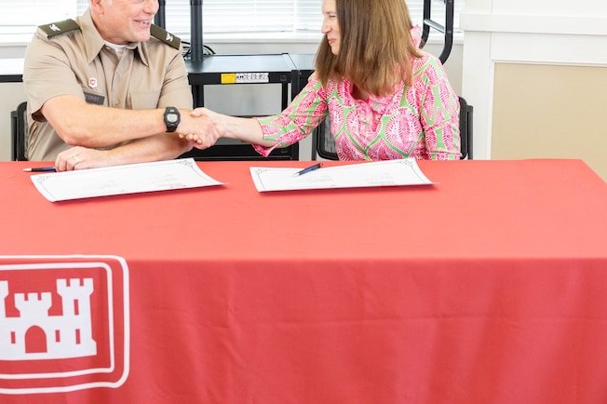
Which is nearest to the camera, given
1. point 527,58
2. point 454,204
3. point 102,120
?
point 454,204

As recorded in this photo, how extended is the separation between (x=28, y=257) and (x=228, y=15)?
244cm

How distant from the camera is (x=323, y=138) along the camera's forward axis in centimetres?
293

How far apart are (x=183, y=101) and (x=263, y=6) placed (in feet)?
4.43

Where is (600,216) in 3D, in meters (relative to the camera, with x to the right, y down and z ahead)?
(0.53, 0.03, 1.68)

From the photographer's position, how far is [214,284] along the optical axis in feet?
4.78

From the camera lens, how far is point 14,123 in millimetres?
2530

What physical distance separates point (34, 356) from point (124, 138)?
0.87 meters

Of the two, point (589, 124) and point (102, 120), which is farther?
point (589, 124)

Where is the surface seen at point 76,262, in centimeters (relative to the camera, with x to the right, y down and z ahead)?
(-35, 9, 144)

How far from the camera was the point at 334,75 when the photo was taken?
7.58ft

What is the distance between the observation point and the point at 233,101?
3.64 meters

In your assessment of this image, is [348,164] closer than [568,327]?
No

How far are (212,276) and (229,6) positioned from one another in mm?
2439

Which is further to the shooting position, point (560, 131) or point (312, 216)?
point (560, 131)

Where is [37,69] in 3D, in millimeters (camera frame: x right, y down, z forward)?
(-663, -331, 2302)

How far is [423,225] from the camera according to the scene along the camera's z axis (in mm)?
1617

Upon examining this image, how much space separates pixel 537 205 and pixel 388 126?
2.11 ft

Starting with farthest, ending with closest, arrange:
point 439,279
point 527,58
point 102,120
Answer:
point 527,58
point 102,120
point 439,279

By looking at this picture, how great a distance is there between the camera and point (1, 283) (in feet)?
4.71

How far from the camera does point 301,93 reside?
239cm

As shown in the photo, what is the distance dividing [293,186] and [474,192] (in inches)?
13.8

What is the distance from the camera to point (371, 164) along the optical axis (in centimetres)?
201
